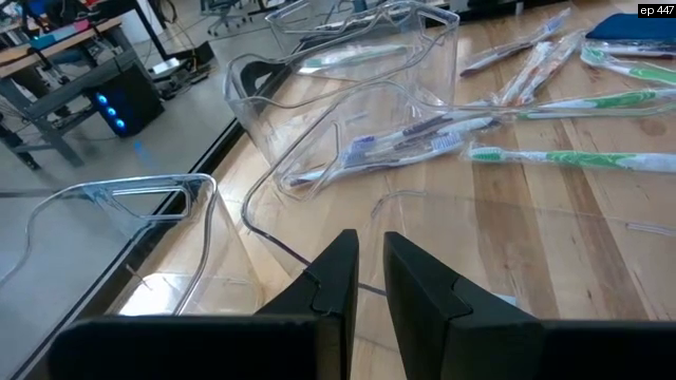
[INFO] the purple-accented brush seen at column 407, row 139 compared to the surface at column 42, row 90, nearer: The purple-accented brush seen at column 407, row 139
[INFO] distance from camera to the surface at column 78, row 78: 3.03 m
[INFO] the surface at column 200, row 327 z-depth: 0.03 m
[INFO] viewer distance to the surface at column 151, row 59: 4.31 m
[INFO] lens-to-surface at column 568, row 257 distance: 0.23 m
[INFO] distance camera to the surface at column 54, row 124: 3.04 m
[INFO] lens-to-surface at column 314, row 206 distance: 0.35 m
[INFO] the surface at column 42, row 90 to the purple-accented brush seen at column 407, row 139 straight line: 3.64 m
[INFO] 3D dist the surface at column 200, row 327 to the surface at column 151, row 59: 5.19 m
